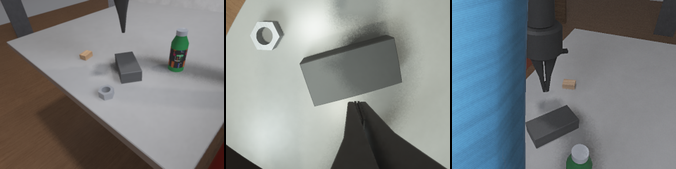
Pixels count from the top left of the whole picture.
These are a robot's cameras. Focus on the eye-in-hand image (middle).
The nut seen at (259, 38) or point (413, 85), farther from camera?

point (413, 85)

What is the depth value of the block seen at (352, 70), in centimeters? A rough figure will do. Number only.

22

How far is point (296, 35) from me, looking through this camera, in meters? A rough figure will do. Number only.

0.24

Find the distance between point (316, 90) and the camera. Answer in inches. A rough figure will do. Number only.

9

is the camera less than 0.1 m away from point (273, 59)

no

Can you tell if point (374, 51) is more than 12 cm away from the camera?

yes

